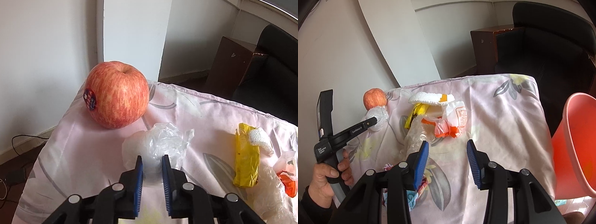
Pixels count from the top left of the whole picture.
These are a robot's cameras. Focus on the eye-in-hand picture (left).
Measured side to side, is the red apple at x=117, y=93 larger than 5.2 cm?
Answer: yes
